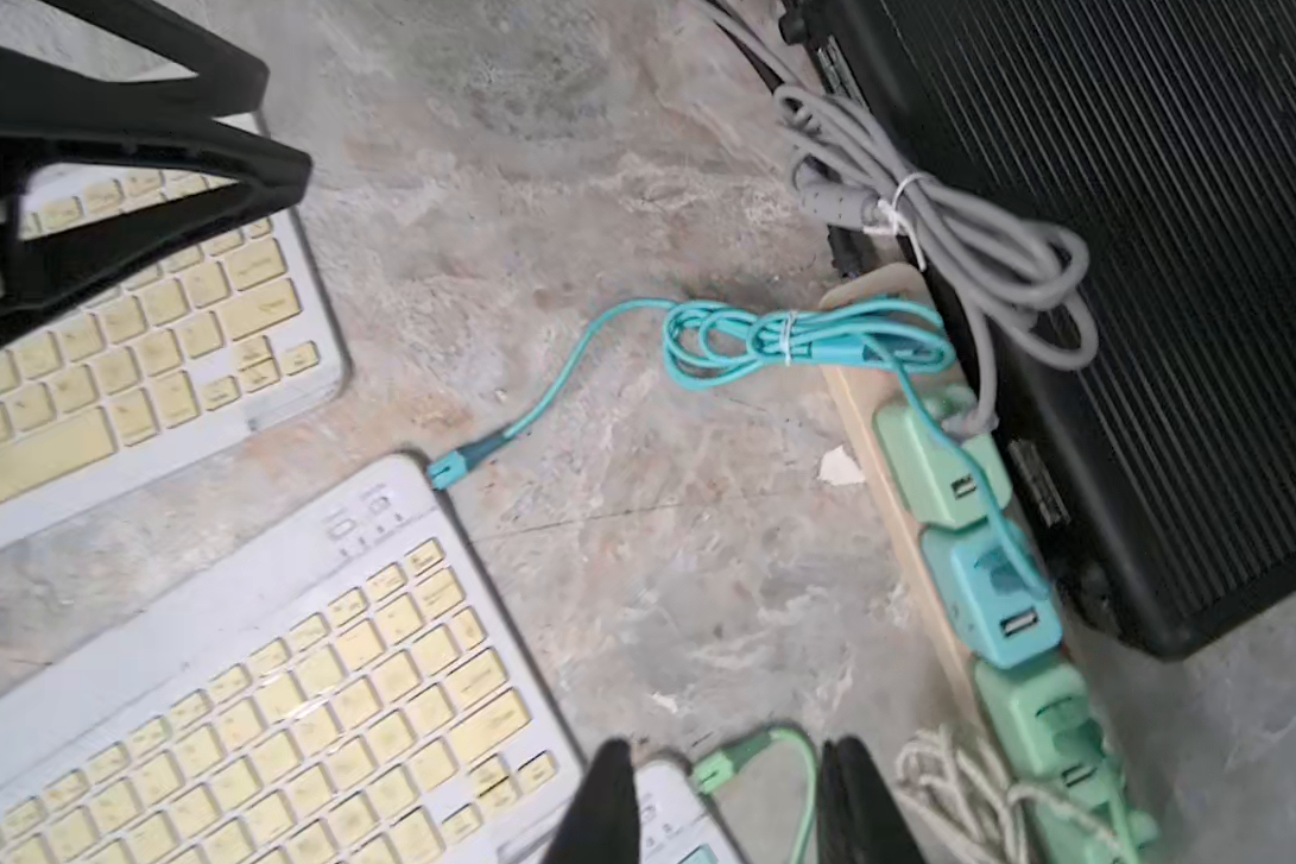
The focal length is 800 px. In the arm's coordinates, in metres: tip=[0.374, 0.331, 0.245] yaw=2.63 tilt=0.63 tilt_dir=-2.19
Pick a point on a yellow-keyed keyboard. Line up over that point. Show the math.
Yellow-keyed keyboard: pixel (217, 831)
Where the gripper would land: (667, 566)
Offset right in the picture ~ -0.169 m
Offset up in the picture ~ -0.091 m
Picture right, in the arm's axes = (cos(yaw), sin(yaw)) = (cos(2.63), sin(2.63)) = (-0.872, 0.490)
Picture up, in the arm's axes = (-sin(yaw), cos(yaw)) = (-0.490, -0.872)
Move = offset right * picture right + offset up * picture up = -0.169 * (-0.872, 0.490) + (-0.091) * (-0.490, -0.872) = (0.192, -0.003) m
New position = tip + move = (0.374, 0.331) + (0.192, -0.003) = (0.566, 0.328) m
Distance to move = sqrt(0.192**2 + (-0.003)**2) = 0.192 m
Lined up before moving (within 0.02 m)? 0.192 >= 0.02, so no
